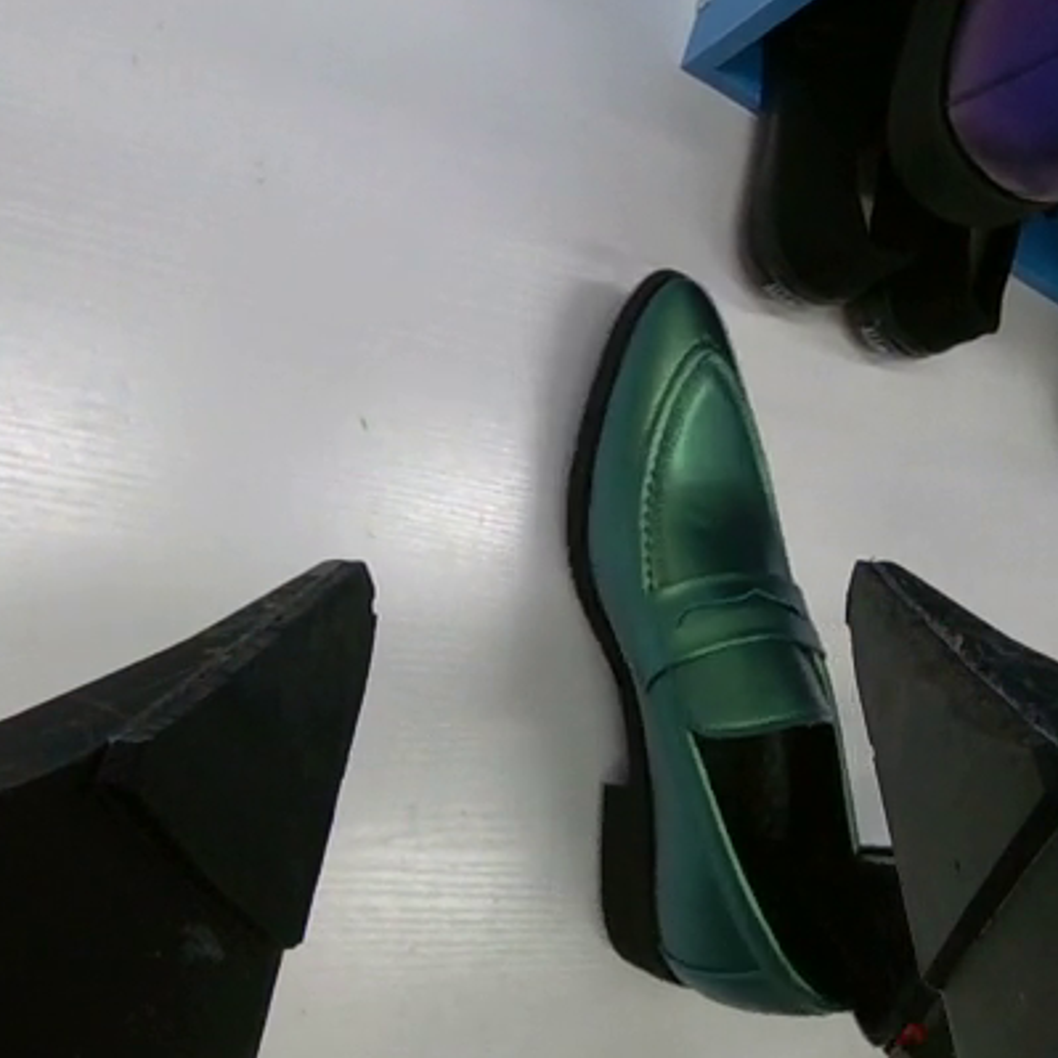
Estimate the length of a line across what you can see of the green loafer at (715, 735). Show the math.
Physical size ≈ 29.1 cm
Edge pixels: (671, 273), (741, 1007)
Apparent size = √((741 - 671)² + (1007 - 273)²) = 737 px
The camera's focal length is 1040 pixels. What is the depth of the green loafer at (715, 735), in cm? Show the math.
Depth = focal length × physical size / apparent size = 1040 × 29.1 / 737 = 41.1 cm
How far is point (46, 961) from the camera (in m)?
0.07
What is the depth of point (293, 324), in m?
0.40
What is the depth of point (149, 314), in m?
0.38
